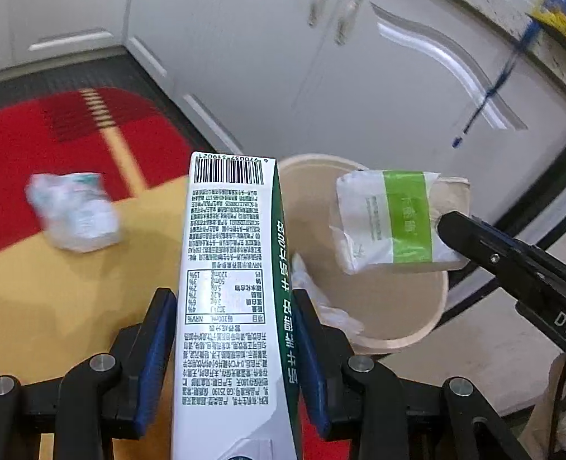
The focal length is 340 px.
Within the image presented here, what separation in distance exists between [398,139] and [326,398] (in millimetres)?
554

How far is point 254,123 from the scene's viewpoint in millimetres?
806

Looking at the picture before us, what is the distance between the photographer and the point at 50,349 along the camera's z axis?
0.473ft

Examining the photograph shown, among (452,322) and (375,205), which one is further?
(452,322)

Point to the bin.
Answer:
(409, 333)

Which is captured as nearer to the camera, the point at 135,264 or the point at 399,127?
the point at 135,264

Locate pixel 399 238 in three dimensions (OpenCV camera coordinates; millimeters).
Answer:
(62, 5, 175)

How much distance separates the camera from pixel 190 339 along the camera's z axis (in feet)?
0.300

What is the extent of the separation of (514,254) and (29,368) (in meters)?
0.250

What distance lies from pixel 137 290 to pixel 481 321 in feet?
1.716

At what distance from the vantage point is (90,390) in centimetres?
6.3

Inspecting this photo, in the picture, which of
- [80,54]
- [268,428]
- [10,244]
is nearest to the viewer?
[268,428]

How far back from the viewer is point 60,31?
0.907 metres

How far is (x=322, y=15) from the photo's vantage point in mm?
552

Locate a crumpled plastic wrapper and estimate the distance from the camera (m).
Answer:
[74,216], 0.171 m

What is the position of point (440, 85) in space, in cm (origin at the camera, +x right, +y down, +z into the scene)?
(25.4, -21.8, 46.4)

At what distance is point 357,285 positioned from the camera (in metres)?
0.567

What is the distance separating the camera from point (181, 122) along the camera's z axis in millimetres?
1025

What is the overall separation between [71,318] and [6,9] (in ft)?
4.005
